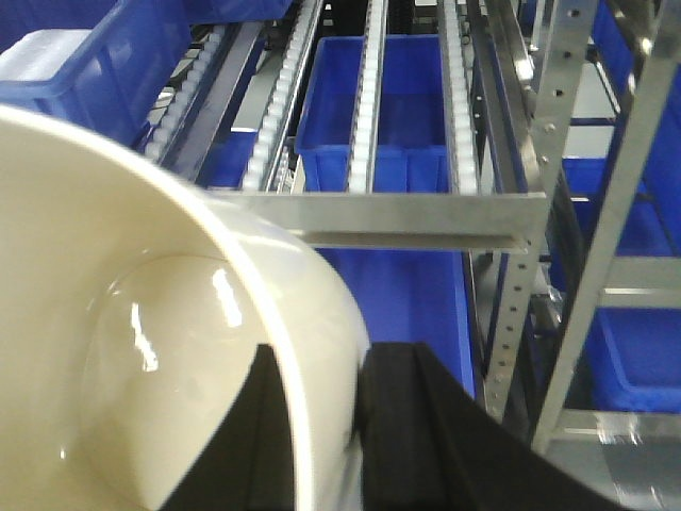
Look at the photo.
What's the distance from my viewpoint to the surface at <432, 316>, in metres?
about 1.130 m
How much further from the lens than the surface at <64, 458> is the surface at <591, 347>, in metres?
about 0.883 m
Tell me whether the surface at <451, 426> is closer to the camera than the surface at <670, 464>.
yes
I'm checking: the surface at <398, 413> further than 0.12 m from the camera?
no
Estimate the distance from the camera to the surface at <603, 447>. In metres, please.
about 1.041 m
